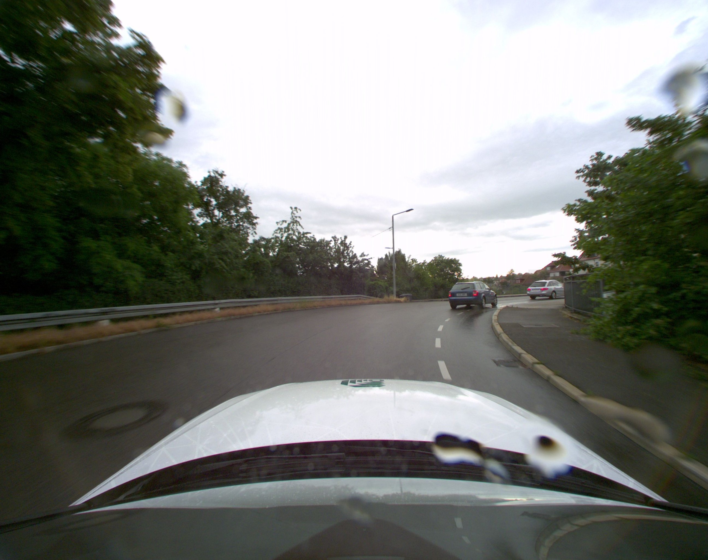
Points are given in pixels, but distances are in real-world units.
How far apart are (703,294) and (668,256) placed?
267cm

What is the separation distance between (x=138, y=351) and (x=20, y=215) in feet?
18.2

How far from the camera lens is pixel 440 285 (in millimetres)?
31123

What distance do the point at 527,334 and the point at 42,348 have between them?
10506 millimetres

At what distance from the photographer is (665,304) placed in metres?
4.85

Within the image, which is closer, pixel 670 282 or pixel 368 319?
pixel 670 282

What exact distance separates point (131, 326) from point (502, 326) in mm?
10330

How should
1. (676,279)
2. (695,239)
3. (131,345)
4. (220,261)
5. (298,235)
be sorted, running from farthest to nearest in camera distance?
(298,235)
(220,261)
(131,345)
(676,279)
(695,239)

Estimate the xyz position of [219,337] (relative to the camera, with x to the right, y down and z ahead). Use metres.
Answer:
(-3.83, 1.59, 7.27)

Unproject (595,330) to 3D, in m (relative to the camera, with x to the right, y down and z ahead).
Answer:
(5.02, 1.10, 5.63)

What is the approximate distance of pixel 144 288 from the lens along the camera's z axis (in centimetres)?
1092

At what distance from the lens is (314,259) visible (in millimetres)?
20004

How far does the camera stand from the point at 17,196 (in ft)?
21.0

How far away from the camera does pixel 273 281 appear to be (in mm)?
17763

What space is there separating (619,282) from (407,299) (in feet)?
65.1

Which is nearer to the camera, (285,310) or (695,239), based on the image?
(695,239)

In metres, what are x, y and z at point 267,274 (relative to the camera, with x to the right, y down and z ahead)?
(-6.32, -0.24, 18.33)

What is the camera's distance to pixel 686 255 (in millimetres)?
5773

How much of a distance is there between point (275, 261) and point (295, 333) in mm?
15845

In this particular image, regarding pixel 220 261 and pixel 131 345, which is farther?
pixel 220 261

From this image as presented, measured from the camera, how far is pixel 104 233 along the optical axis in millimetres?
10254

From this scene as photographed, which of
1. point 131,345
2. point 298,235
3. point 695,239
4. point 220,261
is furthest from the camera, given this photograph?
point 298,235

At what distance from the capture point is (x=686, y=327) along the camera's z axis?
4.36 metres
